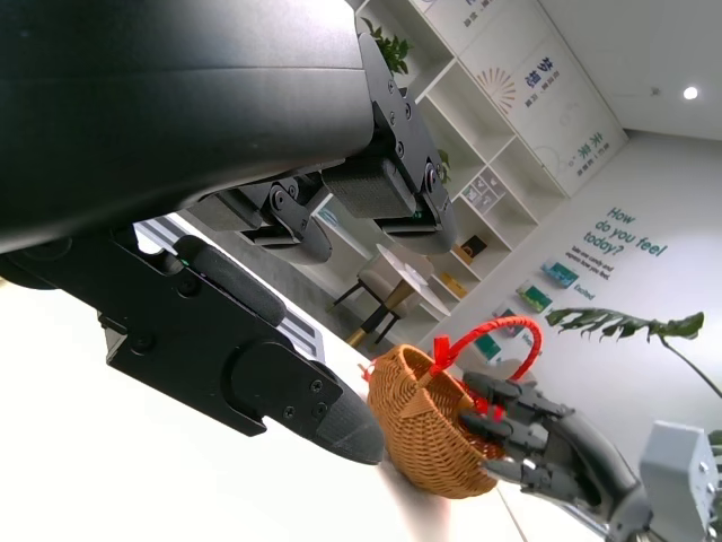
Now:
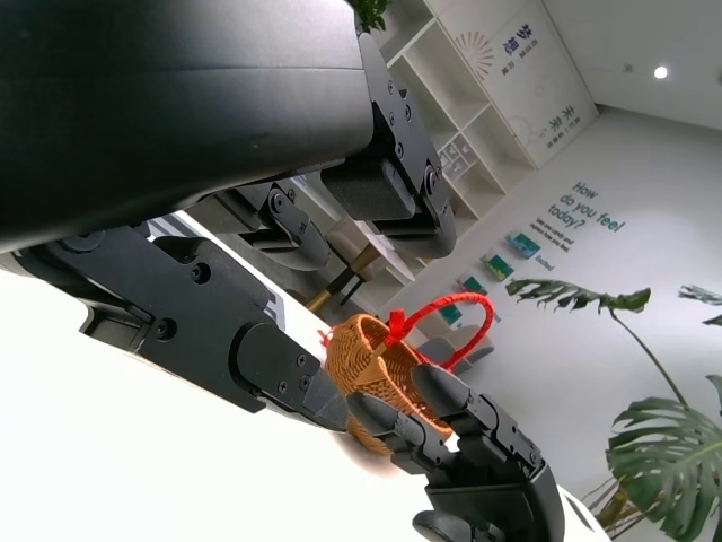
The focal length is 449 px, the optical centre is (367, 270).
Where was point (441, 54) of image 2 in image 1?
[464, 92]
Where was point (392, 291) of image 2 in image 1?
[427, 328]
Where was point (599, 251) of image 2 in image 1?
[642, 276]
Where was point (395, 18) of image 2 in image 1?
[417, 61]
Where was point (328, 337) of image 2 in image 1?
[369, 370]
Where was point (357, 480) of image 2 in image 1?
[407, 520]
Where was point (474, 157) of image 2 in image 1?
[503, 189]
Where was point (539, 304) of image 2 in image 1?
[583, 334]
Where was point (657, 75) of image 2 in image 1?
[686, 95]
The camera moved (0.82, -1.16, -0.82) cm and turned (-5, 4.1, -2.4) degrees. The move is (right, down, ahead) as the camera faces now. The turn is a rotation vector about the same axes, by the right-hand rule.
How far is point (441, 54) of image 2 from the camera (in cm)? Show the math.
Match in image 1: (464, 92)
Lens distortion: small
Without the rotation = (464, 92) rotated by (5, -4.1, 2.4) degrees = (442, 51)
Parallax in y = 51 − 54 = -3 px, too small to triangulate
Depth by eye ≈ 355.5 cm
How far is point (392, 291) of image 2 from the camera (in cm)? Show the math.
Match in image 1: (427, 328)
Lens distortion: small
Without the rotation = (427, 328) rotated by (5, -4.1, 2.4) degrees = (393, 290)
Parallax in x = 393 − 392 = 1 px, too small to triangulate
Depth by eye ≈ 419.6 cm
